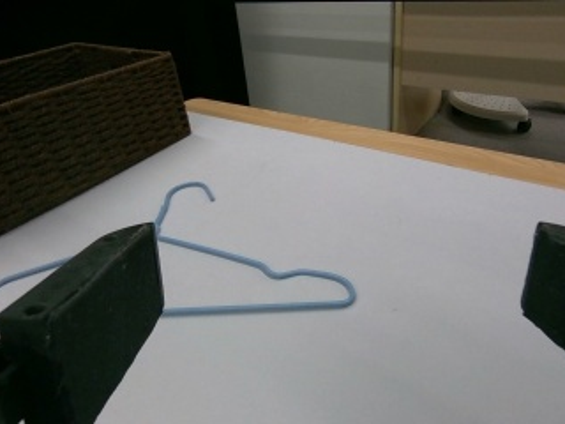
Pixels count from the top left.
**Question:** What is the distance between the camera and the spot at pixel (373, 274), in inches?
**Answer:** Roughly 12.2in

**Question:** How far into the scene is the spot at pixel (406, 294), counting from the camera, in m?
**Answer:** Roughly 0.288m

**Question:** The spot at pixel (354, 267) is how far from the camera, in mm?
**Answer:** Roughly 320mm

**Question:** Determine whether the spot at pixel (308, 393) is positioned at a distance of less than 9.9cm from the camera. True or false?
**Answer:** False

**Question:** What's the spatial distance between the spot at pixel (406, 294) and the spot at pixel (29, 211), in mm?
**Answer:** Roughly 414mm

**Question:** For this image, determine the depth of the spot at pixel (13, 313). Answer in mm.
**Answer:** Roughly 60mm

